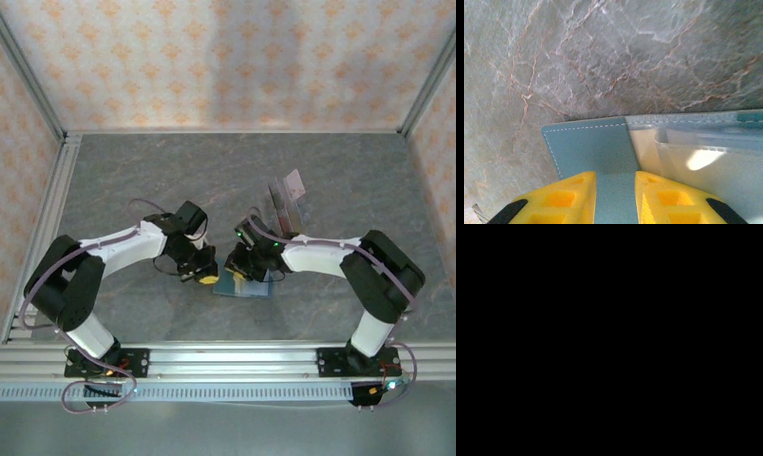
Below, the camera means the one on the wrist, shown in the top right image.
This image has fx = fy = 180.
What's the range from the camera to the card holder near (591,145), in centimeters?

Approximately 9.8 centimeters

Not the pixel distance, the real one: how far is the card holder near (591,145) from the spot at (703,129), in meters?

Approximately 0.057 meters

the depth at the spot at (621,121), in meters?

Approximately 0.085 meters

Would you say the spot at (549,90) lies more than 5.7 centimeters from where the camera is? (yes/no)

Yes

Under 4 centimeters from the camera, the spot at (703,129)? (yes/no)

No

